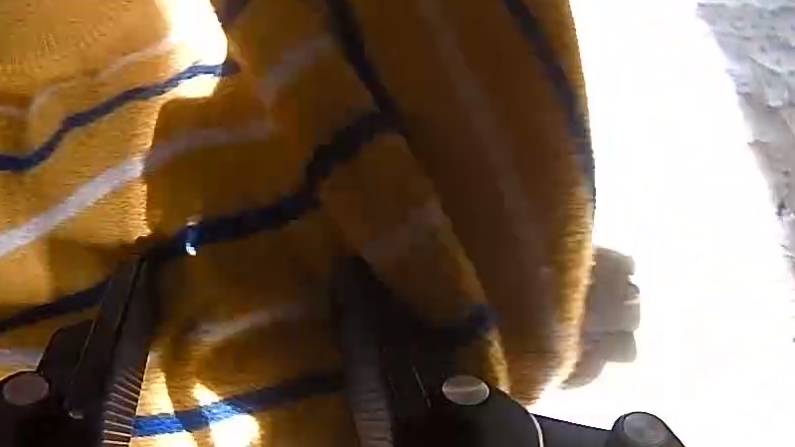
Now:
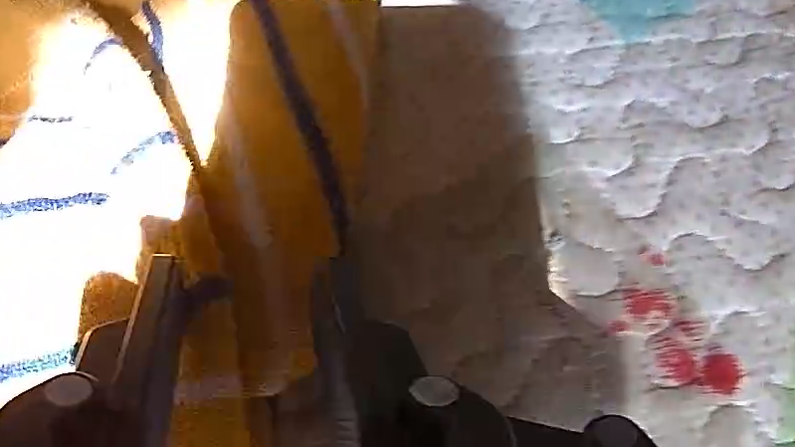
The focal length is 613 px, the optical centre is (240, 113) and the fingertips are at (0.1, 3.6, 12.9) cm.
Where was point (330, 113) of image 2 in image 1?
[560, 38]
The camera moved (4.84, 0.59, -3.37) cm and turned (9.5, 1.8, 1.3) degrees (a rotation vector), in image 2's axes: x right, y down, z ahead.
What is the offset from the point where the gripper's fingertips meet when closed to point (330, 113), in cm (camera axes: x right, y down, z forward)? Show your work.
Match in image 1: (560, 38)
Lens distortion: too large to triangulate
Depth ≈ 16.3 cm
Right of the camera = (x − centre x) × depth ÷ focal length = (330 − 240) × 16.3 ÷ 613 = 2.4 cm
Down from the camera = (y − centre y) × depth ÷ focal length = (113 − 113) × 16.3 ÷ 613 = 0.0 cm
Offset = (right, down, depth) − fingertips = (2.4, 0.0, 16.3) − (0.1, 3.6, 12.9) = (2.3, -3.6, 3.4) cm
Is that point where the fingertips would close? no
